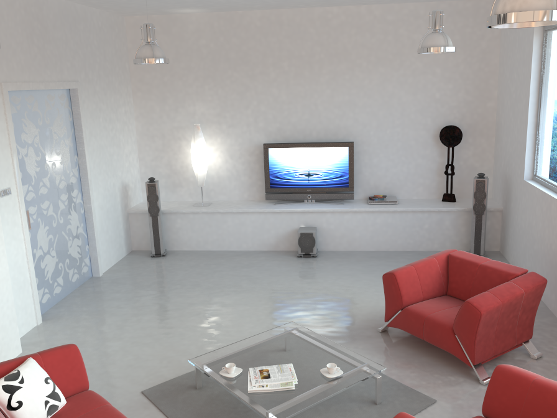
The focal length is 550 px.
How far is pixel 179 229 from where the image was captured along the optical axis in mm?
8430

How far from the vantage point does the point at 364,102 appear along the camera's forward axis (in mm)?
8235

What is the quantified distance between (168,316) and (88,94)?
125 inches

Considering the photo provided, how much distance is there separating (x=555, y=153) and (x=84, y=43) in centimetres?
585

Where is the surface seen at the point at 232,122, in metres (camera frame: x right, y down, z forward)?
(-0.71, -1.34, 8.55)

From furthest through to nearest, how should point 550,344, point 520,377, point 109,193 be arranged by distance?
1. point 109,193
2. point 550,344
3. point 520,377

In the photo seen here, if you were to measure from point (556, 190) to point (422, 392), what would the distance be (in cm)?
294

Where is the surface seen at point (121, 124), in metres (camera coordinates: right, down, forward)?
(-2.33, -1.26, 8.25)

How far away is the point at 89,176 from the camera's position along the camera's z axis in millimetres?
7181

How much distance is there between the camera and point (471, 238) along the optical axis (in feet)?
24.9

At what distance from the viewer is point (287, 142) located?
335 inches

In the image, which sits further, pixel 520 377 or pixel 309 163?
pixel 309 163

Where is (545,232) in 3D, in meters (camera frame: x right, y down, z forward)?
(2.93, 0.26, 5.99)

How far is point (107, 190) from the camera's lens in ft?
25.5

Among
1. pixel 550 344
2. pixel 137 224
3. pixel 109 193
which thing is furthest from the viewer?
pixel 137 224

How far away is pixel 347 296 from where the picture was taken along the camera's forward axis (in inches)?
254

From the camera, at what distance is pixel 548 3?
255cm

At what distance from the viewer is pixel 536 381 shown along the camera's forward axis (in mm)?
3239

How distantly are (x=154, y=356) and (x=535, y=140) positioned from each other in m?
5.01

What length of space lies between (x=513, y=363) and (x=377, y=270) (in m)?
2.64

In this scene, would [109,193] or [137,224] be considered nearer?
[109,193]

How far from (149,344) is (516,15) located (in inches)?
171

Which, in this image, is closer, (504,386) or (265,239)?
(504,386)
